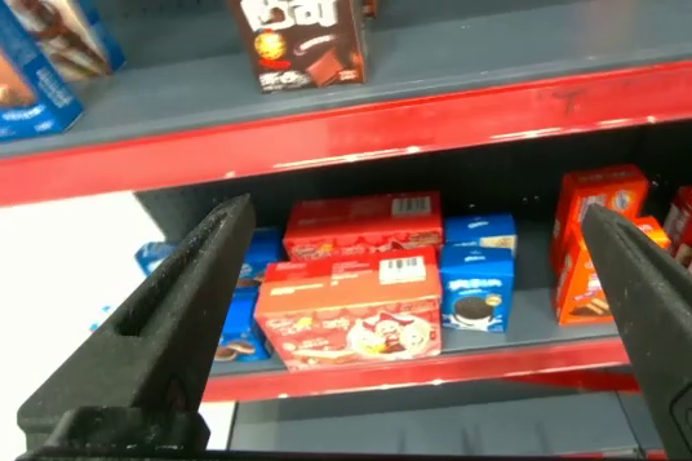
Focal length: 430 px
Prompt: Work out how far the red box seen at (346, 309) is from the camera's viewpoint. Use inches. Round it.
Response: Its depth is about 20 in.

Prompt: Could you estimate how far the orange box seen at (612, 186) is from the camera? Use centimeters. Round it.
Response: It's about 56 cm away.

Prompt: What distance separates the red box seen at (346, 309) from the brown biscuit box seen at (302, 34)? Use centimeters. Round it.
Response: 30 cm or so.

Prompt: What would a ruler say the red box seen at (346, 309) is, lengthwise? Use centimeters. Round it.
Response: 22 cm, roughly.

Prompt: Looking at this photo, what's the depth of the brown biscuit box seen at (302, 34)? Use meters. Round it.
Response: 0.31 m, roughly.

